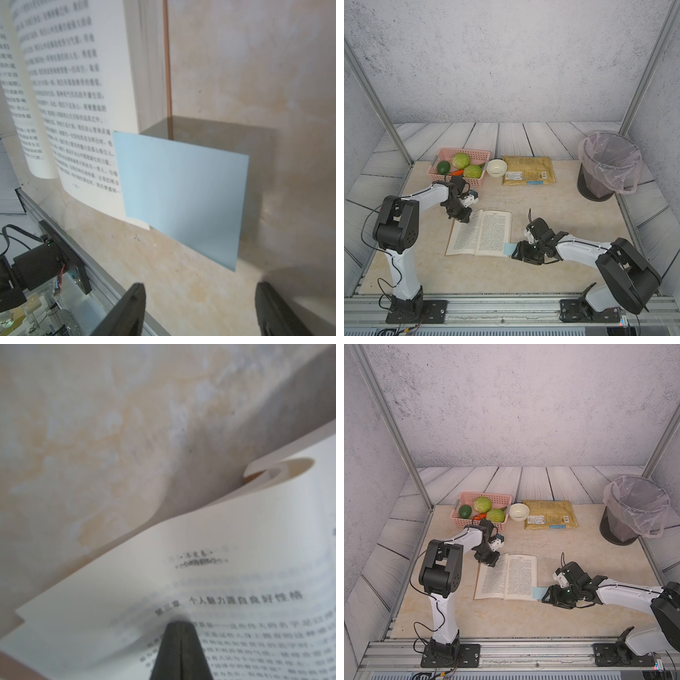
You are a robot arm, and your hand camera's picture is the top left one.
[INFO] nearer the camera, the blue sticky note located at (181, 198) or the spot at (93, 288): blue sticky note located at (181, 198)
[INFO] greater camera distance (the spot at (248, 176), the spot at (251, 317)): spot at (251, 317)
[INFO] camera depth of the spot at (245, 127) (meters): 0.066
